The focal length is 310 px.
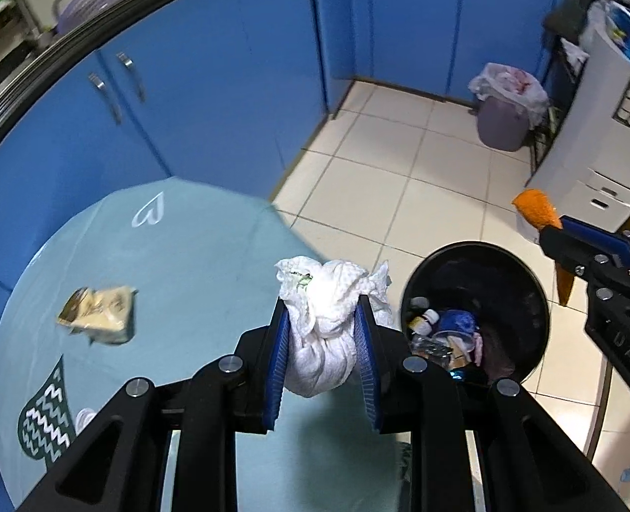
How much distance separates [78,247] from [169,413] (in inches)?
14.43

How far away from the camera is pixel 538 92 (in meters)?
0.834

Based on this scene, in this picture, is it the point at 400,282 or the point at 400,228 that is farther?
the point at 400,228

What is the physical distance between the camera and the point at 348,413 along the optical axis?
20.0cm

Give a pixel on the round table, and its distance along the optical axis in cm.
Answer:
(204, 263), 27.6 cm

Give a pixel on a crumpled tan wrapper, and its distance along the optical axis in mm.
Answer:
(99,313), 234 mm

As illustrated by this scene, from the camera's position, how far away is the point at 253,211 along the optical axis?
0.298 m

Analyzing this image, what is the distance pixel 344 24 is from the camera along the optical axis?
1.019 m

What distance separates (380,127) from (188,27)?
0.924m

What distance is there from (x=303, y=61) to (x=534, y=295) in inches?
37.43

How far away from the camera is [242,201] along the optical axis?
1.009 ft

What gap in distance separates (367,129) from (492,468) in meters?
1.300

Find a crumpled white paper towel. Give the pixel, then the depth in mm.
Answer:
[324, 313], 114 mm

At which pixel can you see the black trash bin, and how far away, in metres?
(519, 278), 0.392 metres

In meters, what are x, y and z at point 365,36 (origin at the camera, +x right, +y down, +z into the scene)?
(0.223, -0.987, 1.127)

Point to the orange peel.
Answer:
[537, 210]

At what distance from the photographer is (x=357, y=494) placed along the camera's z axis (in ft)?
0.555

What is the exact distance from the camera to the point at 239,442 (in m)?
0.197

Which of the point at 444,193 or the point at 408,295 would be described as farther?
the point at 444,193

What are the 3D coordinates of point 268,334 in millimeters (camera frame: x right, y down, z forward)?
(-14, 25, 95)

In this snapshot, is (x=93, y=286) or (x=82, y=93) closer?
(x=93, y=286)

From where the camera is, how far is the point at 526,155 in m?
1.056
